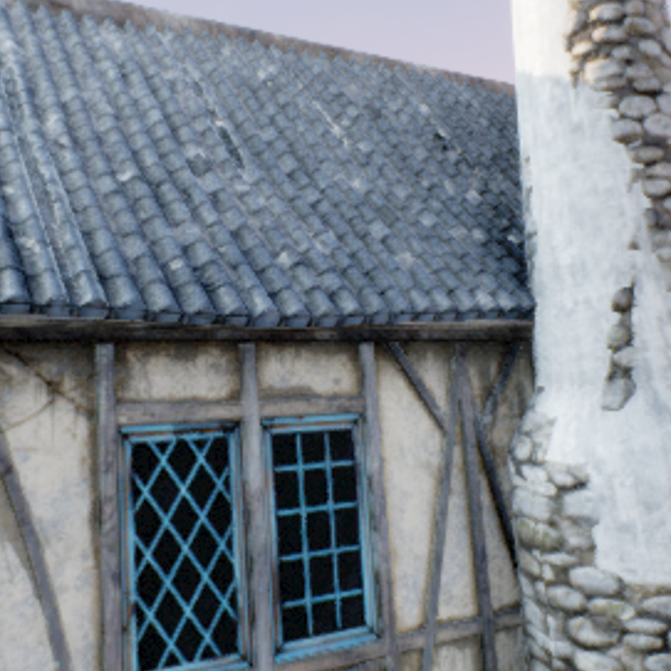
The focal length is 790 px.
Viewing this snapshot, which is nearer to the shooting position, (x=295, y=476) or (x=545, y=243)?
(x=295, y=476)

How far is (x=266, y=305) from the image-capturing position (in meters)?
4.16

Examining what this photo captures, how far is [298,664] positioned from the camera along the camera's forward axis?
4569mm

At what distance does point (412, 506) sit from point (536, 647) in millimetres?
1089

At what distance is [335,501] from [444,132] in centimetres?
398

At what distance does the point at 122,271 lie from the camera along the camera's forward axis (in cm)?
385

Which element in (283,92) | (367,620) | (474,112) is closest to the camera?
(367,620)

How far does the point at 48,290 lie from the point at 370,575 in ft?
8.70

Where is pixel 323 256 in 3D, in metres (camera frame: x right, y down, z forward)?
(-0.10, -0.51, 4.94)

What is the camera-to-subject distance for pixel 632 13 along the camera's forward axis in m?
5.17

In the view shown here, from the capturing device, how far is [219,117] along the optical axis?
585cm

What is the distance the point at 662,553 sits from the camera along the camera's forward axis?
454cm

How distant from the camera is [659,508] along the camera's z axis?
4.56m

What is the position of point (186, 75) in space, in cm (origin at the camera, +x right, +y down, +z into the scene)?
(-123, -213, 625)

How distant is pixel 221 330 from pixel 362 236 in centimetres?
133

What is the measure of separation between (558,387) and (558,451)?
443 millimetres

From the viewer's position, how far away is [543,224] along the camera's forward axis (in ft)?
17.4

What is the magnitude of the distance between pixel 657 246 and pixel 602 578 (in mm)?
1944

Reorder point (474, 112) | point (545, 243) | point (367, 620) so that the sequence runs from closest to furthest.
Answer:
point (367, 620) → point (545, 243) → point (474, 112)

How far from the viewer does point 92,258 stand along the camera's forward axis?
3907 mm

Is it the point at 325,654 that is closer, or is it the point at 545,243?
the point at 325,654

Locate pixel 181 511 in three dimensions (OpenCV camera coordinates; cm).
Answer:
(-85, 94, 430)

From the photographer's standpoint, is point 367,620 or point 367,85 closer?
point 367,620
